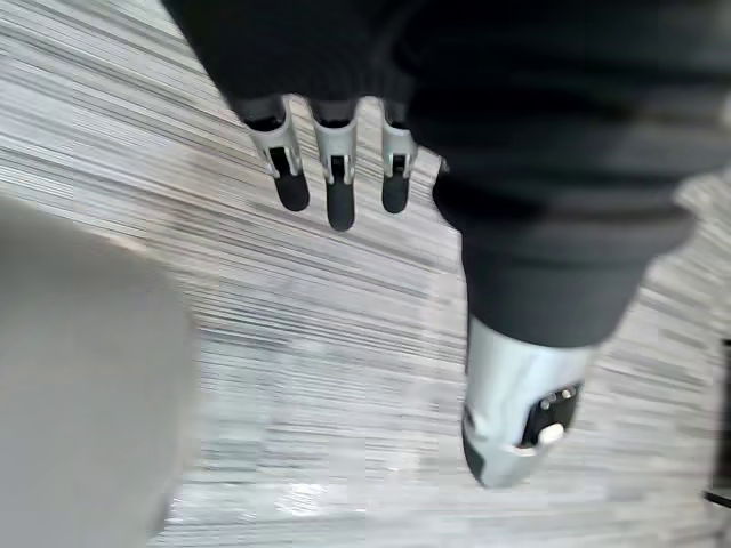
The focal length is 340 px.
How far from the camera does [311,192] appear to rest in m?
0.572

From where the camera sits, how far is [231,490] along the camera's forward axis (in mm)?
495

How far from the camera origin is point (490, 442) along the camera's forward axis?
0.088m

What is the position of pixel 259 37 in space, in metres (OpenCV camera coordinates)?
(-0.025, -0.053, 0.075)

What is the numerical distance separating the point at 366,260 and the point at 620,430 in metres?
0.905

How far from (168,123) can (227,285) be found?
0.235 m

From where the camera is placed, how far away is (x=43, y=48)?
41.6 cm

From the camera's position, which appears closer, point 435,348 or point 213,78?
point 213,78

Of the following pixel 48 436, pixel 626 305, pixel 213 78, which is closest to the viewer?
pixel 626 305

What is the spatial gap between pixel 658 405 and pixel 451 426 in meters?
0.822

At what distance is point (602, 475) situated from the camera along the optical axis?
36.28 inches

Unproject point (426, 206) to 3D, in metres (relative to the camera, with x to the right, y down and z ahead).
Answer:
(0.100, -0.154, 0.681)

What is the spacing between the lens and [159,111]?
0.473 m

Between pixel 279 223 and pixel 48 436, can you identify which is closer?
pixel 48 436

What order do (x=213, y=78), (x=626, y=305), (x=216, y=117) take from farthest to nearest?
(x=216, y=117), (x=213, y=78), (x=626, y=305)

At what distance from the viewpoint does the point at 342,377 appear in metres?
0.584

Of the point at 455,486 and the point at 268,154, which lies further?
the point at 455,486

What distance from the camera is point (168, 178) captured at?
474 millimetres

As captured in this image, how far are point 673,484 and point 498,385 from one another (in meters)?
1.520

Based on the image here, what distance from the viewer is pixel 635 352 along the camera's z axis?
1.022 meters

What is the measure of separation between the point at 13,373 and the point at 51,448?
0.039m

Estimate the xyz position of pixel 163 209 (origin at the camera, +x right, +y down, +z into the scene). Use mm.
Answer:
(-287, -101, 471)

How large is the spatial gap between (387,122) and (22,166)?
0.503 metres
